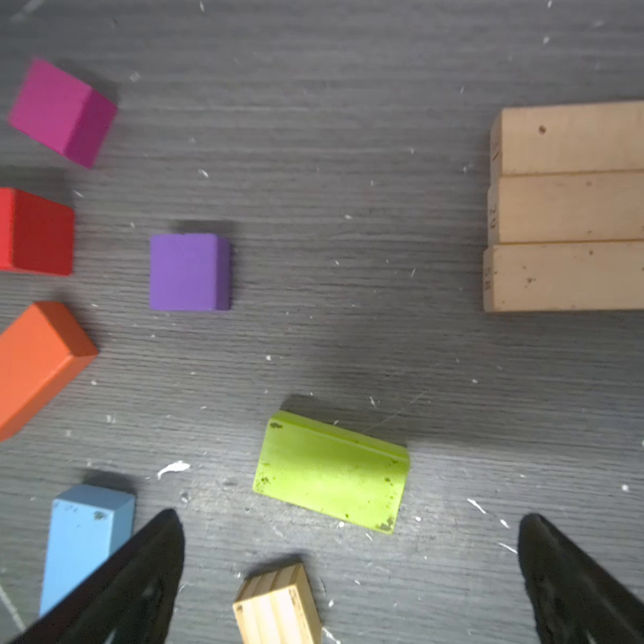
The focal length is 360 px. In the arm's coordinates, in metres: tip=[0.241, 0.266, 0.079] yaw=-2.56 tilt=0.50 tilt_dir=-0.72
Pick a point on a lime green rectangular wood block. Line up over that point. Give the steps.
Lime green rectangular wood block: at (331, 471)
Going straight down, the gripper lands at: (367, 459)
Error right in the image ~ -0.015 m
Error up in the image ~ -0.005 m
Image right, in the arm's axes = (cos(yaw), sin(yaw)) = (cos(-2.56), sin(-2.56)) = (-0.836, -0.549)
Image up, in the arm's axes = (-sin(yaw), cos(yaw)) = (0.549, -0.836)
Move = error right * image right + error up * image up = -0.015 * (-0.836, -0.549) + (-0.005) * (0.549, -0.836) = (0.010, 0.012) m
Goal = tip + move = (0.241, 0.266) + (0.010, 0.012) = (0.251, 0.278) m
Distance to move = sqrt(0.010**2 + 0.012**2) = 0.016 m
Lined up to begin with (within 0.02 m)? 0.016 < 0.02, so yes
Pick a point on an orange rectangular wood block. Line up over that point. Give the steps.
Orange rectangular wood block: at (16, 373)
Going straight down, the gripper lands at: (367, 459)
Error right in the image ~ -0.150 m
Error up in the image ~ 0.032 m
Image right, in the arm's axes = (cos(yaw), sin(yaw)) = (cos(-2.56), sin(-2.56)) = (-0.836, -0.549)
Image up, in the arm's axes = (-sin(yaw), cos(yaw)) = (0.549, -0.836)
Move = error right * image right + error up * image up = -0.150 * (-0.836, -0.549) + 0.032 * (0.549, -0.836) = (0.143, 0.056) m
Goal = tip + move = (0.241, 0.266) + (0.143, 0.056) = (0.384, 0.322) m
Distance to move = sqrt(0.143**2 + 0.056**2) = 0.154 m
Lined up to begin with (within 0.02 m)? 0.154 >= 0.02, so no
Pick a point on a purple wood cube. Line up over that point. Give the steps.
Purple wood cube: at (189, 271)
Going straight down, the gripper lands at: (367, 459)
Error right in the image ~ -0.073 m
Error up in the image ~ 0.072 m
Image right, in the arm's axes = (cos(yaw), sin(yaw)) = (cos(-2.56), sin(-2.56)) = (-0.836, -0.549)
Image up, in the arm's axes = (-sin(yaw), cos(yaw)) = (0.549, -0.836)
Move = error right * image right + error up * image up = -0.073 * (-0.836, -0.549) + 0.072 * (0.549, -0.836) = (0.101, -0.020) m
Goal = tip + move = (0.241, 0.266) + (0.101, -0.020) = (0.342, 0.246) m
Distance to move = sqrt(0.101**2 + (-0.020)**2) = 0.103 m
Lined up to begin with (within 0.02 m)? 0.103 >= 0.02, so no
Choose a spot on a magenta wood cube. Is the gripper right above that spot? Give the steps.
Magenta wood cube: at (60, 111)
Going straight down, the gripper lands at: (367, 459)
Error right in the image ~ -0.128 m
Error up in the image ~ 0.136 m
Image right, in the arm's axes = (cos(yaw), sin(yaw)) = (cos(-2.56), sin(-2.56)) = (-0.836, -0.549)
Image up, in the arm's axes = (-sin(yaw), cos(yaw)) = (0.549, -0.836)
Move = error right * image right + error up * image up = -0.128 * (-0.836, -0.549) + 0.136 * (0.549, -0.836) = (0.182, -0.043) m
Goal = tip + move = (0.241, 0.266) + (0.182, -0.043) = (0.423, 0.223) m
Distance to move = sqrt(0.182**2 + (-0.043)**2) = 0.187 m
Lined up (within 0.02 m)? 0.187 >= 0.02, so no
